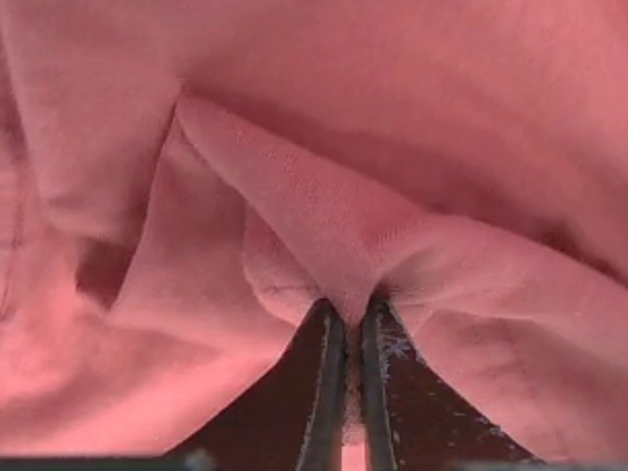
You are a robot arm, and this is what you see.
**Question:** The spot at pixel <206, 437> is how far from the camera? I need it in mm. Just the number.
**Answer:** 85

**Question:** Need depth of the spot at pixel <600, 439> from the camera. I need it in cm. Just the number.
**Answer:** 21.8

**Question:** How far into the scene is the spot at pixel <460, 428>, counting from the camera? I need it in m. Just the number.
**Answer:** 0.085

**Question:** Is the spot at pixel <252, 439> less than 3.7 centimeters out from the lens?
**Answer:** no

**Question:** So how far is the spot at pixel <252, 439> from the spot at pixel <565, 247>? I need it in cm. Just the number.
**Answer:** 12.4

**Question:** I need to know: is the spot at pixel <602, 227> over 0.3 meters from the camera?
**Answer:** no

